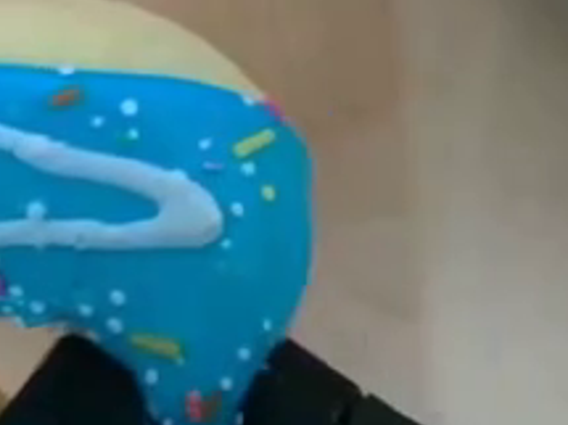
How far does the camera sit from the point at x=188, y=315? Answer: 7.8 cm, roughly.
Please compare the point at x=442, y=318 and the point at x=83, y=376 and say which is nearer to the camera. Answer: It looks like the point at x=83, y=376 is nearer.
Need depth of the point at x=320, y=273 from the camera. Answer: Maybe 14.4 cm.
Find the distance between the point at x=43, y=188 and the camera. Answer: The camera is 7.4 cm from the point at x=43, y=188.
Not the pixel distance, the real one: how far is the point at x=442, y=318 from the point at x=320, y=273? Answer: Estimated: 2.0 cm.
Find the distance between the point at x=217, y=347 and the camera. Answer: It's about 7.9 cm away.
